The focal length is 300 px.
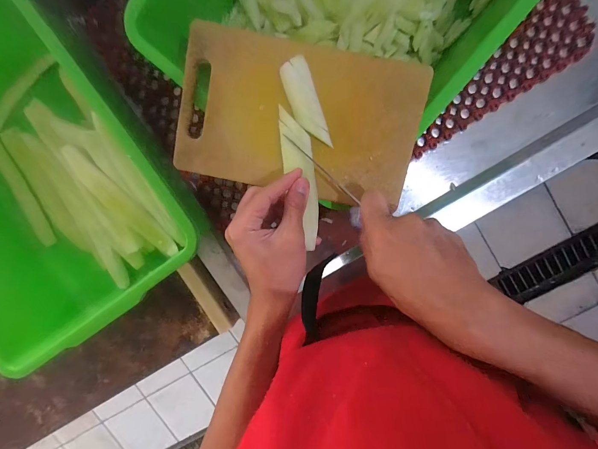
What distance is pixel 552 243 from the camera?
128.5cm

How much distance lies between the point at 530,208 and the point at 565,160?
100.6cm

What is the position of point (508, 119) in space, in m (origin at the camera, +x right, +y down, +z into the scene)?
(0.293, -0.147, 0.414)

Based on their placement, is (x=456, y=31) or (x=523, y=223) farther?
(x=523, y=223)

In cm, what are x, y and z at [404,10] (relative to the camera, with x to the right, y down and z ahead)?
(12.5, -25.3, 34.9)

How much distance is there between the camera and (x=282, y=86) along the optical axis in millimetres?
297

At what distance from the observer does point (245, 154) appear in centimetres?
31.3

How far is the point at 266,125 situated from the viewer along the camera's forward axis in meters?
0.306

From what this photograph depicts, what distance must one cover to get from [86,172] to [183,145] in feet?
0.574

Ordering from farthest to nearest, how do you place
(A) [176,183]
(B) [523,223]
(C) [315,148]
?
(B) [523,223], (A) [176,183], (C) [315,148]

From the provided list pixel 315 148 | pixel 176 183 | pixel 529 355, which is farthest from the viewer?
pixel 176 183

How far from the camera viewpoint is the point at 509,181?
41.8 centimetres

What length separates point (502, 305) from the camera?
0.724 feet

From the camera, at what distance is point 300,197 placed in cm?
29.1

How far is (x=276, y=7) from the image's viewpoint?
1.174 ft

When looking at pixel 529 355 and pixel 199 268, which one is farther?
pixel 199 268

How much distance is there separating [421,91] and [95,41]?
1.540ft

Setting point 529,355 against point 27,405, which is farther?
point 27,405

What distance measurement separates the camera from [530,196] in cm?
119.3

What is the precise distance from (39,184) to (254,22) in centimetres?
39.1

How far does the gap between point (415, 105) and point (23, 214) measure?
1.923ft

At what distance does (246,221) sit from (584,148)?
46.3 centimetres

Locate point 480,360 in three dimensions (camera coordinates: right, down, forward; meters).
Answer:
(0.132, 0.099, 0.216)
